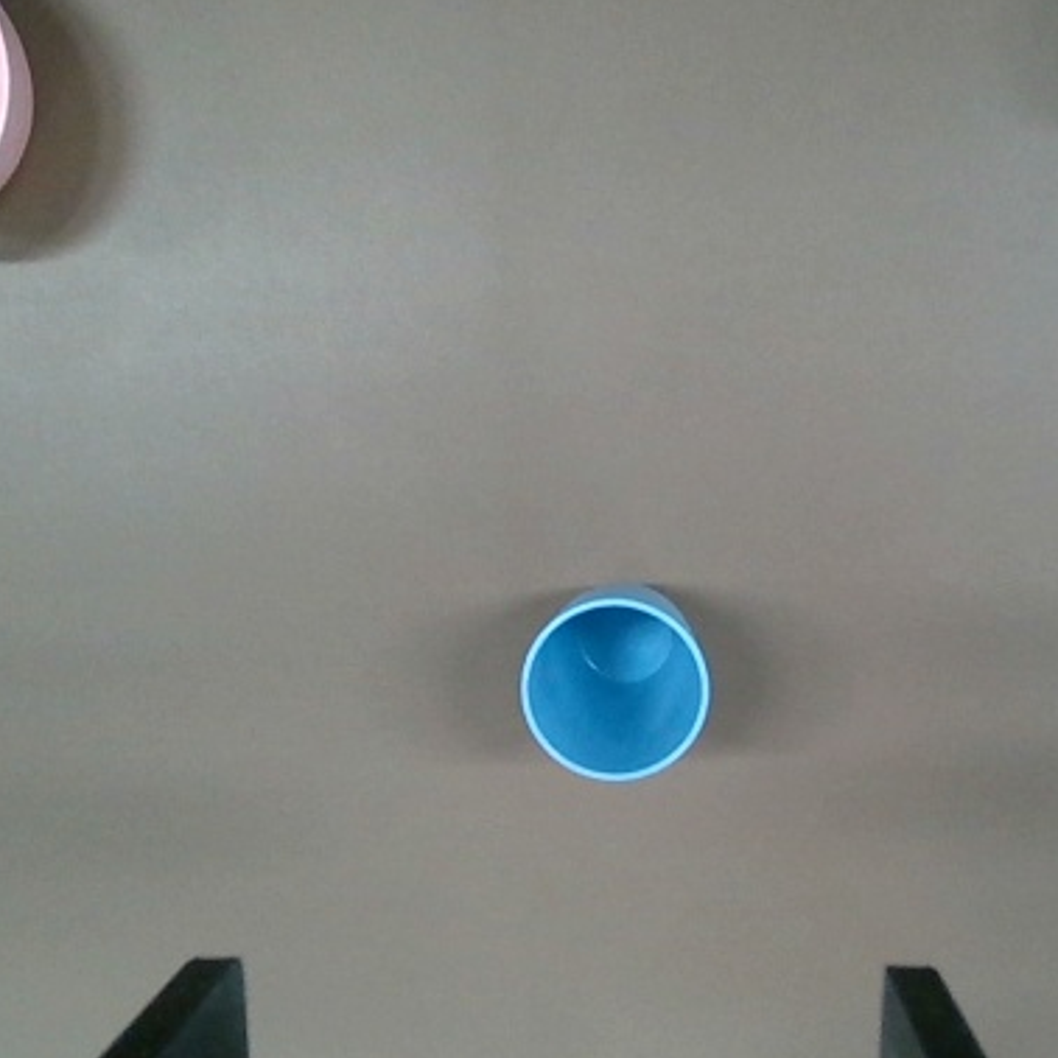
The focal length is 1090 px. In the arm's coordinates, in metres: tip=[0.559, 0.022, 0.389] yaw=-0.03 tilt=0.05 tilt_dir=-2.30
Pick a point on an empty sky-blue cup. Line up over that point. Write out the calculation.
Empty sky-blue cup: pixel (614, 687)
Spot straight below the gripper: (643, 593)
Offset right in the image ~ -0.015 m
Offset up in the image ~ -0.046 m
Image right, in the arm's axes = (cos(yaw), sin(yaw)) = (cos(-0.03), sin(-0.03)) = (1.000, -0.030)
Image up, in the arm's axes = (-sin(yaw), cos(yaw)) = (0.030, 1.000)
Move = offset right * image right + offset up * image up = -0.015 * (1.000, -0.030) + (-0.046) * (0.030, 1.000) = (-0.016, -0.046) m
Goal = tip + move = (0.559, 0.022) + (-0.016, -0.046) = (0.543, -0.024) m
Length of the move = sqrt((-0.016)**2 + (-0.046)**2) = 0.049 m
Lined up before the move (within 0.02 m)? 0.049 >= 0.02, so no
